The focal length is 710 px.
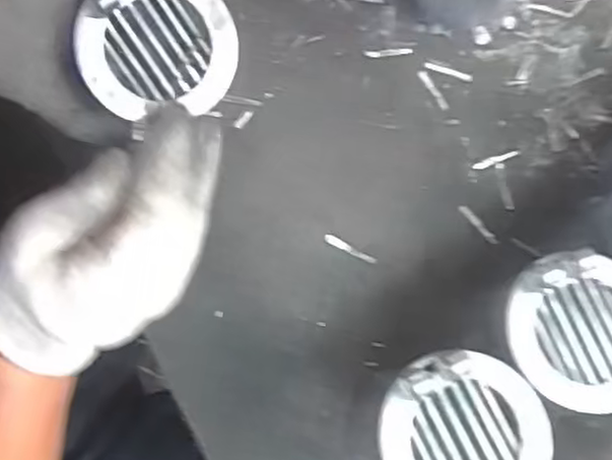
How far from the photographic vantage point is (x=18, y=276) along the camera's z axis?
0.35 meters

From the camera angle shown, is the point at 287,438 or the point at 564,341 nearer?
the point at 564,341

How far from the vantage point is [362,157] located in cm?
52.3

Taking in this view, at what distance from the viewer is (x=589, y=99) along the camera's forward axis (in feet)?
1.82

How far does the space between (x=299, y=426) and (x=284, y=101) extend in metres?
0.23

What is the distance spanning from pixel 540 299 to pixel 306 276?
16.3 cm

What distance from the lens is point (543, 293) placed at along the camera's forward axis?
39.5cm

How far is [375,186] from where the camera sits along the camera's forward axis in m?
0.52

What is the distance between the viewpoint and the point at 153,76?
0.39 m

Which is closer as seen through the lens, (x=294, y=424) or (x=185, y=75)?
(x=185, y=75)

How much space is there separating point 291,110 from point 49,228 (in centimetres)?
22.5

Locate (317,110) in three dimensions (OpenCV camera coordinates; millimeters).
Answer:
(8, -90, 529)

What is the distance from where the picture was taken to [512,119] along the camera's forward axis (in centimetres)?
54.6

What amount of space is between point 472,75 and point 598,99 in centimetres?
10.2

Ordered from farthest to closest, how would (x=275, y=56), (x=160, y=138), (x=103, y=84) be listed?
(x=275, y=56) → (x=103, y=84) → (x=160, y=138)

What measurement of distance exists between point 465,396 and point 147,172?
199 millimetres

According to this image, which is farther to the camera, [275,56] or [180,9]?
[275,56]

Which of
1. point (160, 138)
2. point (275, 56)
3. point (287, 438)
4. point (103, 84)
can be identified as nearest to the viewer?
point (160, 138)

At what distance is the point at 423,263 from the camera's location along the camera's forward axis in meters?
0.50

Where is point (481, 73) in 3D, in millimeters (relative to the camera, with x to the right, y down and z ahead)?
(137, -122, 552)

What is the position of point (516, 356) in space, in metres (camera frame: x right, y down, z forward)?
(0.114, 0.069, 0.387)

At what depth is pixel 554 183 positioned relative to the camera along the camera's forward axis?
21.00 inches

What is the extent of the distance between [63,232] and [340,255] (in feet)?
0.67
